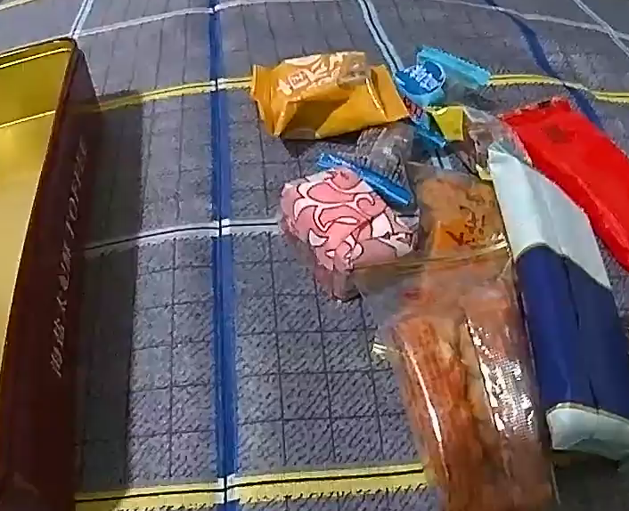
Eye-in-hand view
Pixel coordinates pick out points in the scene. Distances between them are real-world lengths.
distance from the point at (533, 355) to the point at (141, 321)? No need to be exact.
140 millimetres.
distance from the point at (142, 232) to the point at (306, 219)? No need to be exact.
73 millimetres.
distance from the point at (550, 417) to the point at (420, 352)? No need to be exact.
45 millimetres.
What depth would a depth sensor at the camera report for the point at (306, 219)? No need to be exact.
206 millimetres.
camera to the point at (141, 321) distance pls
No need to be exact.
199 millimetres.
Let me know the depth of the point at (420, 352). No need to be exact.
165 millimetres.
